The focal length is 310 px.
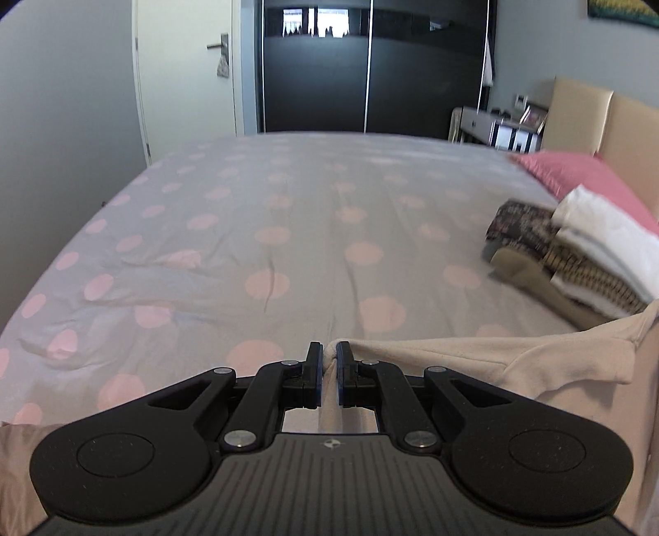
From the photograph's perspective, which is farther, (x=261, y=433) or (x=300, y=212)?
(x=300, y=212)

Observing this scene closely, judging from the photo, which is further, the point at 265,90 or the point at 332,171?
the point at 265,90

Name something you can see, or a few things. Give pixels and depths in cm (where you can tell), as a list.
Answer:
- pale pink garment [474, 359]
- white door [185, 69]: 174.5 cm
- bed [267, 231]: 60.5 cm
- small bedside table [498, 127]: 145.8 cm

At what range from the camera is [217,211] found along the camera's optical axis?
675 millimetres

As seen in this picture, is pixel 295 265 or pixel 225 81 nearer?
pixel 295 265

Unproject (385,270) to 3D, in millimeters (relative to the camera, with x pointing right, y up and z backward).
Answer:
(87, 5, -521)

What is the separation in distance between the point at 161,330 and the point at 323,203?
469 mm

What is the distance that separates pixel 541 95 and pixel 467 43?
78.6 cm

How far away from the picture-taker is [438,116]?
213.9 cm

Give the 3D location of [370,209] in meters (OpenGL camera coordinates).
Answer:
(0.084, 0.148, -0.701)

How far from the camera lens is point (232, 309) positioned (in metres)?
0.429

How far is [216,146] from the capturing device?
113.1 centimetres

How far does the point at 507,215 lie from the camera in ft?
1.865

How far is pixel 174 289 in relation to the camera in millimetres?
454

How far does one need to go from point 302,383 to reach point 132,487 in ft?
0.216

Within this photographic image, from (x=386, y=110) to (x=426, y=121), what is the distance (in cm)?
33.4

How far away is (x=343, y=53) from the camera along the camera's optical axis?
6.038 feet

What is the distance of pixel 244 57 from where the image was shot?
1.754m
